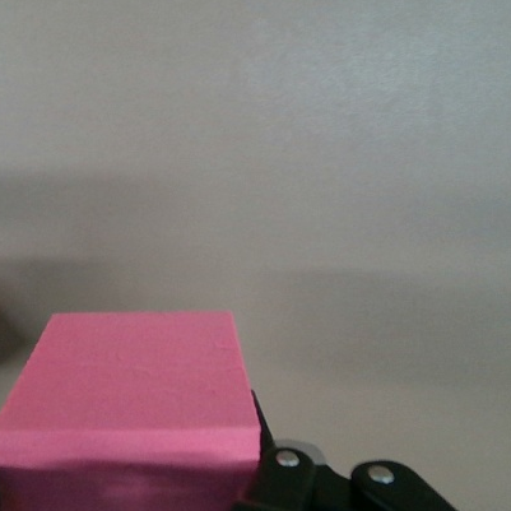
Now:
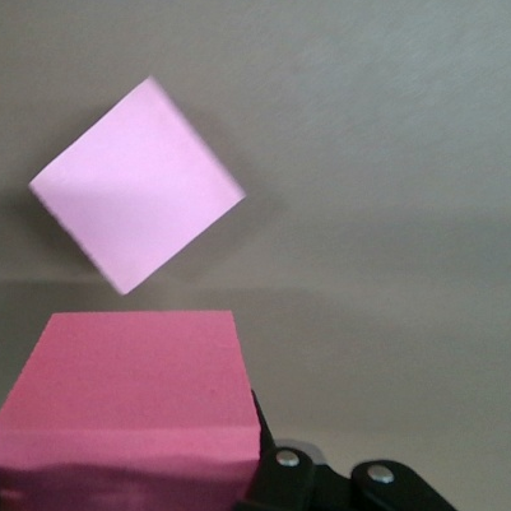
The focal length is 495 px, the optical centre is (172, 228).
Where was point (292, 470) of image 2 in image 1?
on the gripper
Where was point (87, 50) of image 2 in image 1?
out of view
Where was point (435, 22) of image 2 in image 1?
[119, 212]
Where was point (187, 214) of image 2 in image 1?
out of view
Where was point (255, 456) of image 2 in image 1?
on the gripper
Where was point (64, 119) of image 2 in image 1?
out of view
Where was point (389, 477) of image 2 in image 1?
on the gripper
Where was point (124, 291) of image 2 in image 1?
out of view
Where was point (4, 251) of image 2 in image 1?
out of view
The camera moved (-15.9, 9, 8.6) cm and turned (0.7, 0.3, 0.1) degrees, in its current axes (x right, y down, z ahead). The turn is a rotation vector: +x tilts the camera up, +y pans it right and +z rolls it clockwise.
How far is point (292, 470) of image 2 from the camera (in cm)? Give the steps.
Match in image 1: it moves with the camera, so can't triangulate
Depth ≈ 10.7 cm
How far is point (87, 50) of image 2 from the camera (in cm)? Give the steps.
Match in image 1: out of view, so can't triangulate
Depth ≈ 23.7 cm
